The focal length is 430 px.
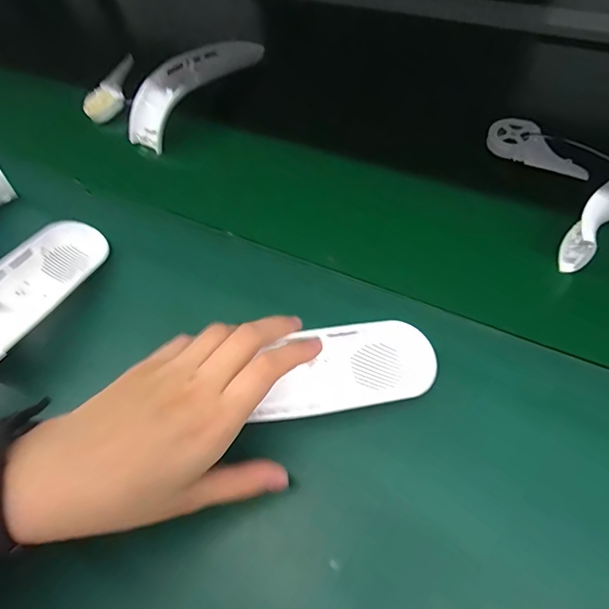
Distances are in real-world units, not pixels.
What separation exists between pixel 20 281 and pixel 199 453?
0.239m

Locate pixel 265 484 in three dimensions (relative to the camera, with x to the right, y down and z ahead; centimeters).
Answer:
(-2.3, 10.4, 24.9)

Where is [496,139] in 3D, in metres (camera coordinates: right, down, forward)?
(0.182, -0.157, 0.414)

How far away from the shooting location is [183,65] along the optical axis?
483 mm

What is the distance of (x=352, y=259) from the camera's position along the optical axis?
2.541 ft

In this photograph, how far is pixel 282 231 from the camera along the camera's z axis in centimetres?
70.9

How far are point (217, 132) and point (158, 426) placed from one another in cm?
46.2

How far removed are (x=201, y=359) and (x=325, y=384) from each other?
0.297 ft

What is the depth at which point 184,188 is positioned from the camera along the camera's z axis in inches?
22.09

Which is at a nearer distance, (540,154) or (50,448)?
(50,448)

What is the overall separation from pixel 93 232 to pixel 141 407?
0.763ft

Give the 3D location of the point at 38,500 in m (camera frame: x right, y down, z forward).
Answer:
(-0.114, 0.084, 0.185)

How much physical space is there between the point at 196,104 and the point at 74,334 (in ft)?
1.039

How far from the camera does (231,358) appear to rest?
0.241 meters

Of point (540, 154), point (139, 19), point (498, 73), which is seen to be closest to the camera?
point (540, 154)

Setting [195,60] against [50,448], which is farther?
[195,60]

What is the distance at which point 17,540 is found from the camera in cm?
18.7

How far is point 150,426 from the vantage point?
21.1 cm

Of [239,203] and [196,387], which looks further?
[239,203]

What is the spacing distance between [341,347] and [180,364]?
0.369 ft

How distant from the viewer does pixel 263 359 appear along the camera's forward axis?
0.235 m

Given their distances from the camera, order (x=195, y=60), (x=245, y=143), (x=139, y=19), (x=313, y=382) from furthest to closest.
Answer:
(x=139, y=19)
(x=245, y=143)
(x=195, y=60)
(x=313, y=382)

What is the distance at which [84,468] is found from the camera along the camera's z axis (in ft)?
0.638
